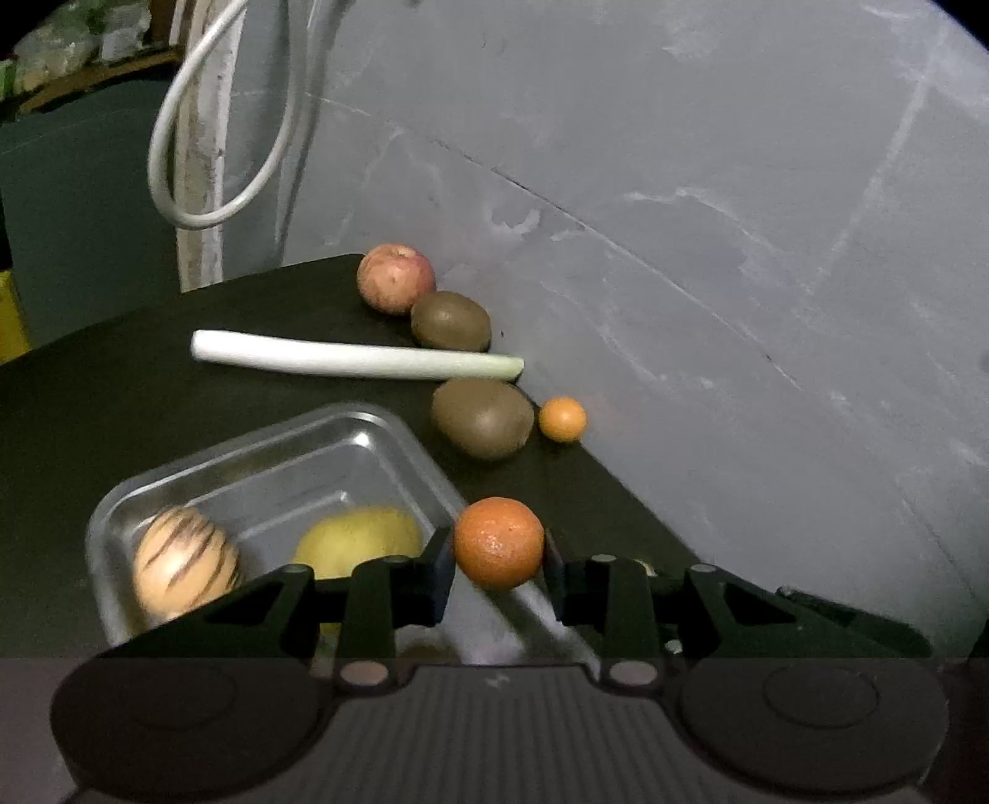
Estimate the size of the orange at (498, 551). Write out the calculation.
True size: about 3.0 cm
Endpoints: (498, 497), (498, 590)
Size in the image = 590 - 497 = 93 px
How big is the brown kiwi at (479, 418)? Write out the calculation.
True size: about 6.5 cm
Endpoints: (431, 413), (533, 424)
Size in the image = sqrt((533 - 431)^2 + (424 - 413)^2) = 103 px
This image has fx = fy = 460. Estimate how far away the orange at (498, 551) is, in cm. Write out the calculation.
Distance from the camera = focal length * true size / size in the image = 460 * 3.0 / 93 = 14.8 cm
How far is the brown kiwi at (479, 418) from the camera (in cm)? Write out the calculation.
Distance from the camera = focal length * true size / size in the image = 460 * 6.5 / 103 = 29.0 cm
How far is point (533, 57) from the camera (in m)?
0.239
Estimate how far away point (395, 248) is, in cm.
35.6
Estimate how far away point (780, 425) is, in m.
0.237
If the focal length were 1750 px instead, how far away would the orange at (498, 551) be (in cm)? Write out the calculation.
Distance from the camera = focal length * true size / size in the image = 1750 * 3.0 / 93 = 56.5 cm
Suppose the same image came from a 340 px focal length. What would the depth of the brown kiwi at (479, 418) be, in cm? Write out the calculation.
Distance from the camera = focal length * true size / size in the image = 340 * 6.5 / 103 = 21.5 cm
